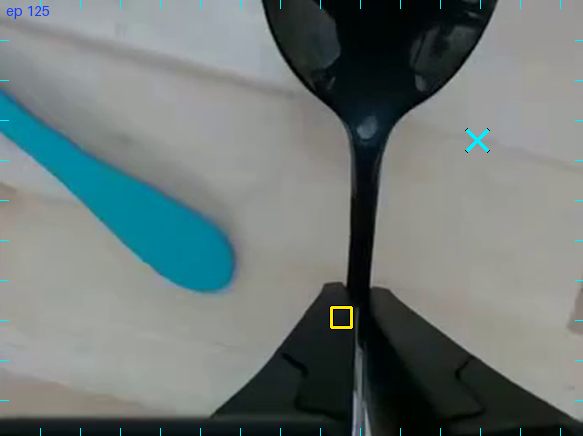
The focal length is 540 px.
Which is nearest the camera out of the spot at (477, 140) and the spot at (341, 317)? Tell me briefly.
That's the spot at (341, 317).
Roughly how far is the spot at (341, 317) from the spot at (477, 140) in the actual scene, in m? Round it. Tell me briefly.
Best guess: 0.08 m.
